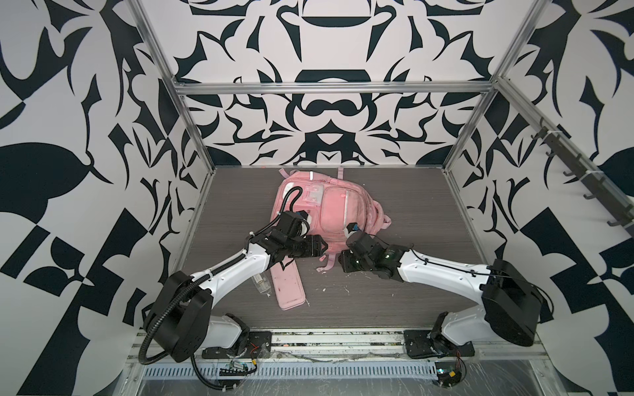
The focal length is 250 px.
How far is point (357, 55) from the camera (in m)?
0.884
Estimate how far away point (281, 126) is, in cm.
112.1
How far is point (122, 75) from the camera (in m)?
0.722
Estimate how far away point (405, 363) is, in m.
0.731
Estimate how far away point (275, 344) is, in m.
0.766
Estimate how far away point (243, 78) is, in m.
0.942
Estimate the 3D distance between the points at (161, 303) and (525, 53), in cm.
122.3
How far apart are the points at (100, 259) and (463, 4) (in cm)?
125.9
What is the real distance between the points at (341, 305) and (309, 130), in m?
0.729
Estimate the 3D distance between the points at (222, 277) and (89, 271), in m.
0.393
